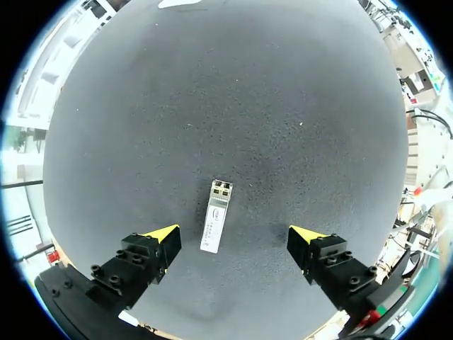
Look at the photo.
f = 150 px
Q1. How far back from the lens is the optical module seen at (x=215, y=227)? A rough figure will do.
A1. The depth is 10 cm.

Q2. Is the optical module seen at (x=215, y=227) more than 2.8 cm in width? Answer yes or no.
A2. No

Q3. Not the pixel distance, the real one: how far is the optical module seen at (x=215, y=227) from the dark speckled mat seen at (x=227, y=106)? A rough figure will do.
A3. ~9 cm

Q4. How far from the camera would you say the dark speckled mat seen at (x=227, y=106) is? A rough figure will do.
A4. Estimated at 11 cm.

